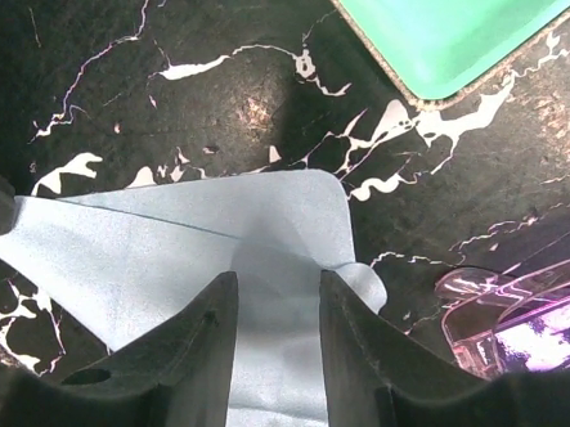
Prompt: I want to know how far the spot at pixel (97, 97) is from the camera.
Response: 0.143 m

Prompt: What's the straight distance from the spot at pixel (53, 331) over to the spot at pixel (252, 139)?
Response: 0.102 m

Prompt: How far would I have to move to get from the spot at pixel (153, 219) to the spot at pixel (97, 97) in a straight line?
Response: 0.039 m

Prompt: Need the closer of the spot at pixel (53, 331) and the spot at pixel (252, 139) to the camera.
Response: The spot at pixel (252, 139)

